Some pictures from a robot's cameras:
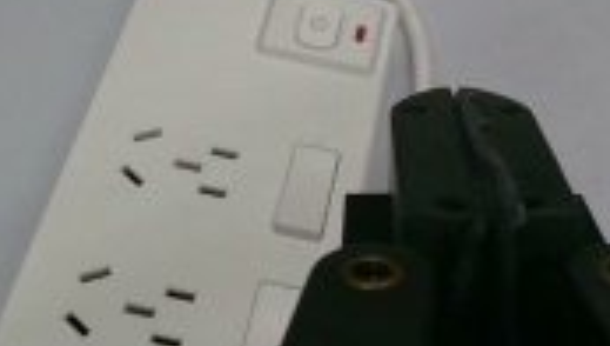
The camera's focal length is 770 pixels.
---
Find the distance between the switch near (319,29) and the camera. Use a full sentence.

The camera sees the switch near (319,29) at a depth of 0.25 m.

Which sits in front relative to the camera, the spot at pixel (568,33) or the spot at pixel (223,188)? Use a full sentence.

Weighing the spot at pixel (568,33) against the spot at pixel (223,188) for camera distance, the nearer is the spot at pixel (223,188).

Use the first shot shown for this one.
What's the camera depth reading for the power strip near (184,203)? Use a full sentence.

The camera is separated from the power strip near (184,203) by 0.22 m.

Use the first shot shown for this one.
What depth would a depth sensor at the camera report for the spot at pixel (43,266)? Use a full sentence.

Relative to the camera, the spot at pixel (43,266) sits at a depth of 0.21 m.

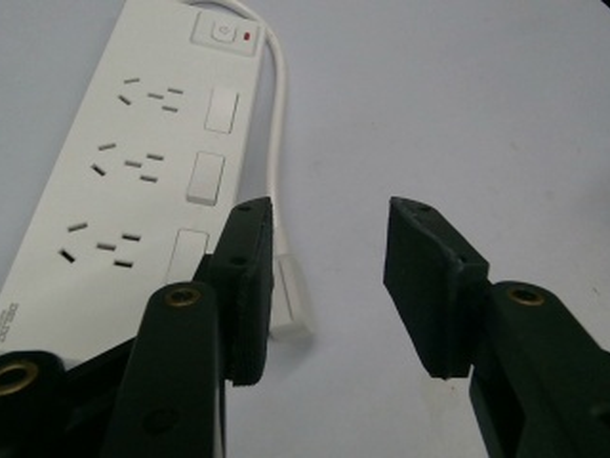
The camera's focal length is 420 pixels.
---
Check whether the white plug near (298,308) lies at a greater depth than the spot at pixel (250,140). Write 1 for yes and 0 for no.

0

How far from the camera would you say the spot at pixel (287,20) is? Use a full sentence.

Seen from the camera, the spot at pixel (287,20) lies at a depth of 0.30 m.

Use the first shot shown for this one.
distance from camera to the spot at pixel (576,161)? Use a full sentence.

The distance between the lens and the spot at pixel (576,161) is 0.26 m.

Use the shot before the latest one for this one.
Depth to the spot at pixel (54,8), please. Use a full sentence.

From where the picture was taken, the spot at pixel (54,8) is about 0.28 m away.

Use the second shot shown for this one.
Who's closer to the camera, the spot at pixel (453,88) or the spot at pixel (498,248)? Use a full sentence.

Of the spot at pixel (453,88) and the spot at pixel (498,248), the one in front from the camera's view is the spot at pixel (498,248).

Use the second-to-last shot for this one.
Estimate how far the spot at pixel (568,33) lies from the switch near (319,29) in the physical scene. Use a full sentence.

The spot at pixel (568,33) lies at a distance from the switch near (319,29) of about 0.10 m.

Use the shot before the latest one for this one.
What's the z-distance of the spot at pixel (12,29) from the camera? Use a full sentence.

The range from the camera to the spot at pixel (12,29) is 0.28 m.

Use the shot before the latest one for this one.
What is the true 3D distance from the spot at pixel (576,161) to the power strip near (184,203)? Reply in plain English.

Straight-line distance, the spot at pixel (576,161) to the power strip near (184,203): 0.13 m.

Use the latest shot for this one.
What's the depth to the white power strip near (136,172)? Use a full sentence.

The white power strip near (136,172) sits 0.20 m from the camera.

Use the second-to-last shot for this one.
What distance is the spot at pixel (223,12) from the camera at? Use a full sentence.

Measured from the camera, the spot at pixel (223,12) is 0.25 m away.

